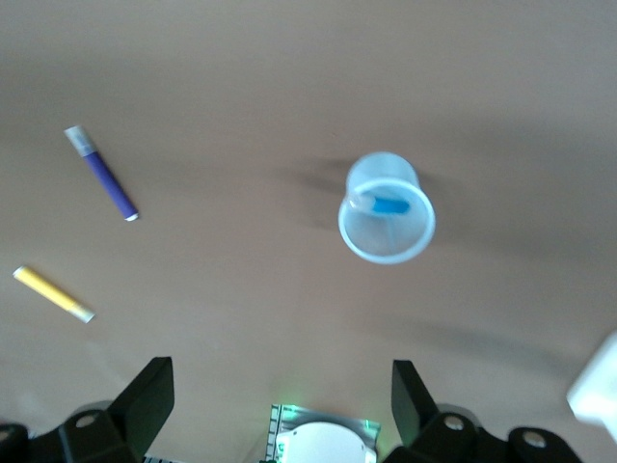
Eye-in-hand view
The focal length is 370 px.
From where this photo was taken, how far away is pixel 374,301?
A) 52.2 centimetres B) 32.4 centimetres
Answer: A) 52.2 centimetres
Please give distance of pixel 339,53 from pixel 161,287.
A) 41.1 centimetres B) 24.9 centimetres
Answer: A) 41.1 centimetres
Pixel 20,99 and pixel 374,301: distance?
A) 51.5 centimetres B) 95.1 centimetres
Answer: A) 51.5 centimetres
